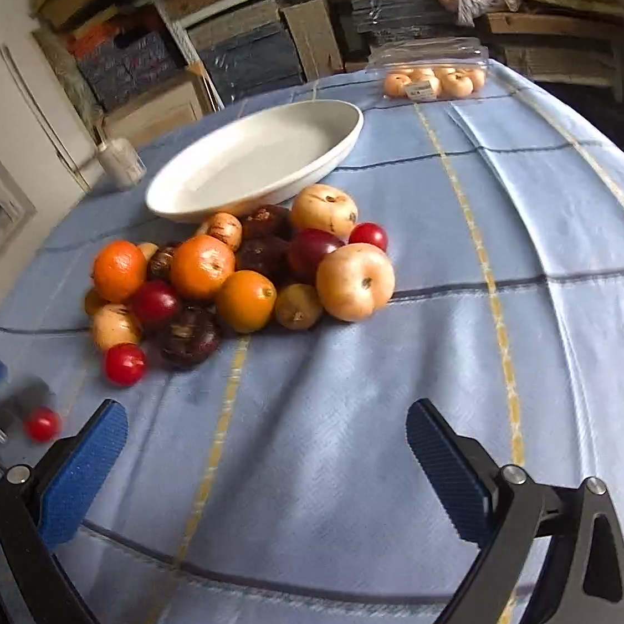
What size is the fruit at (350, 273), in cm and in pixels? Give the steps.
Real size ≈ 4.0 cm
Endpoints: (338, 248), (371, 313)
Size in pixels = √((371 − 338)² + (313 − 248)²) = 73 px
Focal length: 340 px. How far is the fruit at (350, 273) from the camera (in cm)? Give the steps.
Depth = focal length × real size / size in pixels = 340 × 4.0 / 73 = 18.6 cm
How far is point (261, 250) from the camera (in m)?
0.238
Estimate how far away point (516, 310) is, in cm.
15.3
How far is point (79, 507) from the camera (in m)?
0.071
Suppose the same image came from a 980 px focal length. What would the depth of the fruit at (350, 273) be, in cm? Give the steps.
Depth = focal length × real size / size in pixels = 980 × 4.0 / 73 = 53.7 cm
